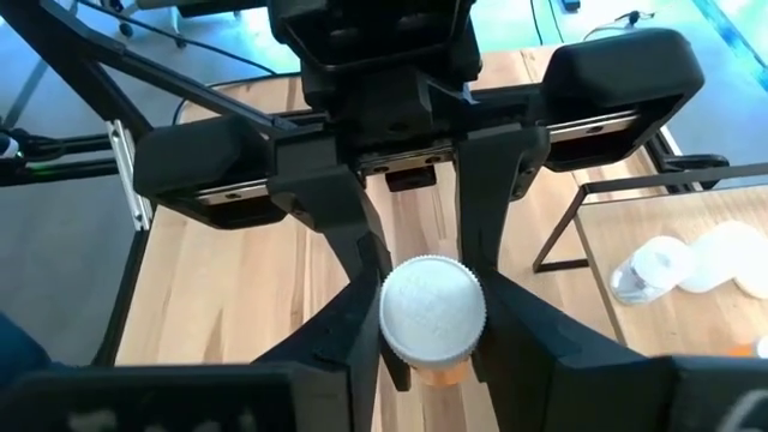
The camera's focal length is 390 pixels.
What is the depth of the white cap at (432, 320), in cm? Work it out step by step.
Actual span ≈ 2.5 cm
Edge pixels: (432, 256), (432, 367)
Span in pixels = 367 - 256 = 111 px
Depth = focal length * actual span / span in pixels = 390 * 2.5 / 111 = 8.8 cm
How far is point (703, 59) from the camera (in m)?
1.82
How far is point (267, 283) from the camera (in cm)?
49.3
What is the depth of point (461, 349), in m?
0.09
